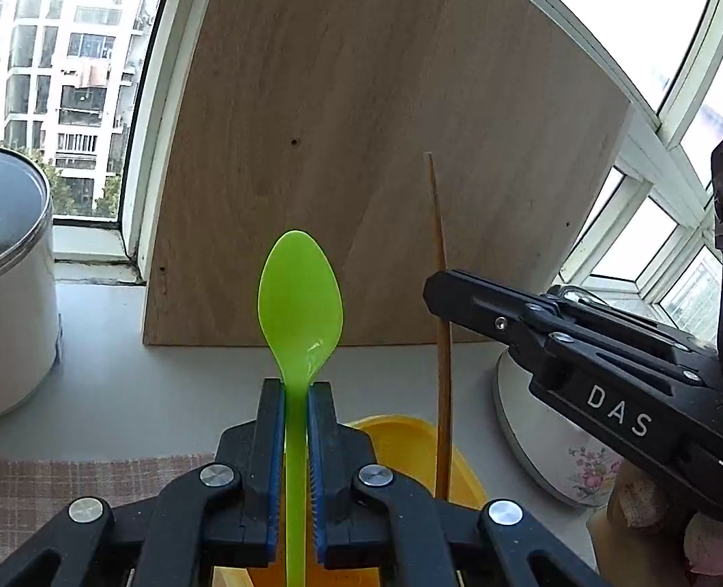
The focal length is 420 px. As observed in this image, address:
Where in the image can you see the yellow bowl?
[460,469]

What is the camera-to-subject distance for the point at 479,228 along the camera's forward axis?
448mm

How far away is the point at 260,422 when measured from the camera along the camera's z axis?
0.310 feet

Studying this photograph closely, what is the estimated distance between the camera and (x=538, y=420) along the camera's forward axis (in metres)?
0.409

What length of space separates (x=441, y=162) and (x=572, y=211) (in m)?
0.265

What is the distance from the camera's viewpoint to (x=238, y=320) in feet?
1.231

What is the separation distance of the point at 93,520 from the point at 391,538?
0.053 m

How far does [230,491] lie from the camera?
0.240ft

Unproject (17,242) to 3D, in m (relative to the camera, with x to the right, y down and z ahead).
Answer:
(-0.193, -0.029, 0.178)

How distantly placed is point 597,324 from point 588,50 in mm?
535

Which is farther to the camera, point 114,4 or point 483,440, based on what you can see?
point 483,440

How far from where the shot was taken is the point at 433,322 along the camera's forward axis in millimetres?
516

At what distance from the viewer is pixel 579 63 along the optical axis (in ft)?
1.228

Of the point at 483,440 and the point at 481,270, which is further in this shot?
the point at 481,270

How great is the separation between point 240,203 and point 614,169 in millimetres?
805

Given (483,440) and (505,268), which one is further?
(505,268)

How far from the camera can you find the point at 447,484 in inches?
6.43

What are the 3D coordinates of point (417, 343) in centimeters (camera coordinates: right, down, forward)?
(7.1, 6.3, 52.9)
